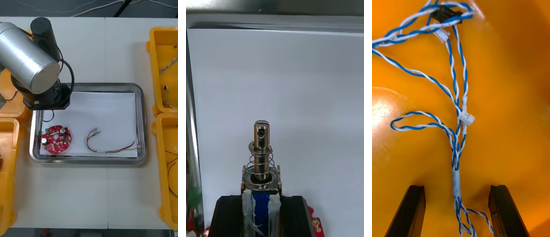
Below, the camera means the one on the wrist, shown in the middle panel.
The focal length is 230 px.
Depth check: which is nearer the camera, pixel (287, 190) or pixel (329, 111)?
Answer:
Of the two, pixel (287, 190) and pixel (329, 111), the one nearest the camera is pixel (329, 111).
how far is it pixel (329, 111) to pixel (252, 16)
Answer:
From pixel (329, 111) to pixel (252, 16) it is 79mm.
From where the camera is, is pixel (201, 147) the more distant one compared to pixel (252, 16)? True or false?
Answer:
True.
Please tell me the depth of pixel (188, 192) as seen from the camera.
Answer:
Pixel (188, 192) sits 162mm from the camera.
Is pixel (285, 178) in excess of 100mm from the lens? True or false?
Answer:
True.
